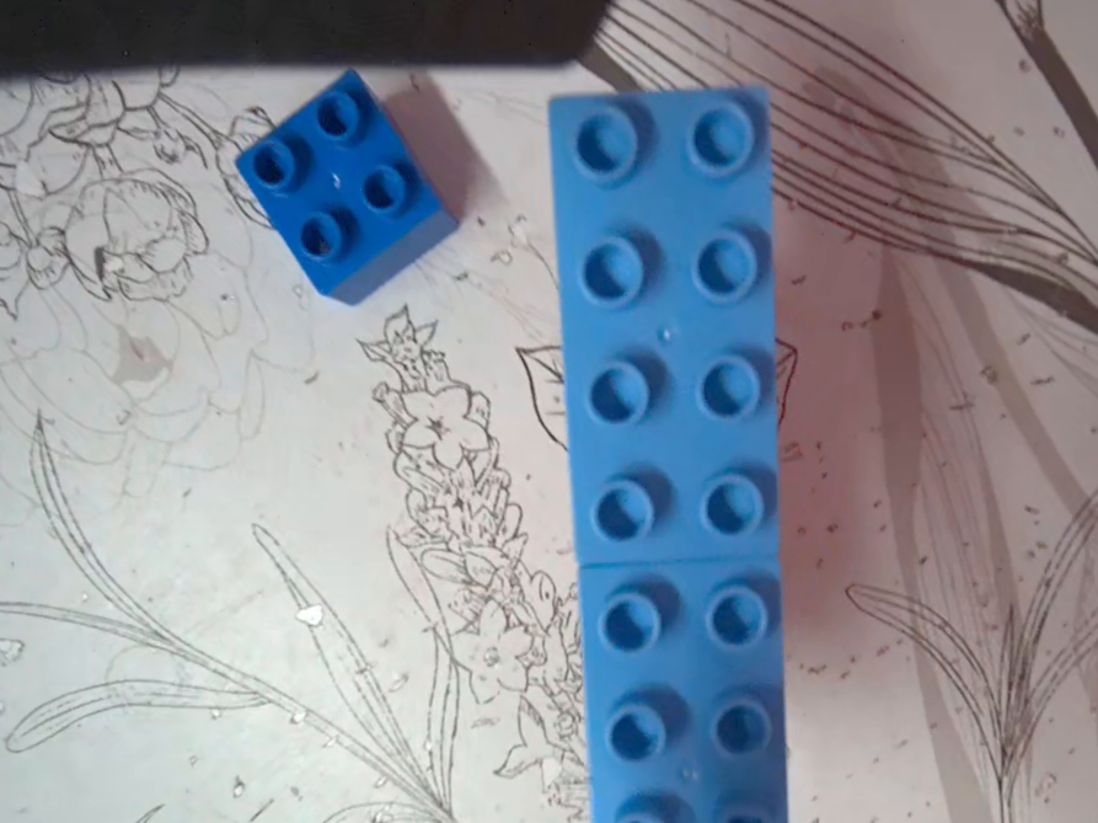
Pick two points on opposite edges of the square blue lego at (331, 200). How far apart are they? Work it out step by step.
True size ≈ 3.1 cm
Edges: (281, 234), (407, 150)
Apparent size = √((407 - 281)² + (234 - 150)²) = 151 px
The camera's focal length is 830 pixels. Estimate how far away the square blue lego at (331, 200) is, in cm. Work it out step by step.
Depth = focal length · true size / apparent size = 830 · 3.1 / 151 = 17.0 cm
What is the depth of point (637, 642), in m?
0.13
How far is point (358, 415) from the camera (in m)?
0.20
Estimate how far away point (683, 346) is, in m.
0.12
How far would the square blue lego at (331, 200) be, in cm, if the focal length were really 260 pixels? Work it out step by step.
Depth = focal length · true size / apparent size = 260 · 3.1 / 151 = 5.3 cm
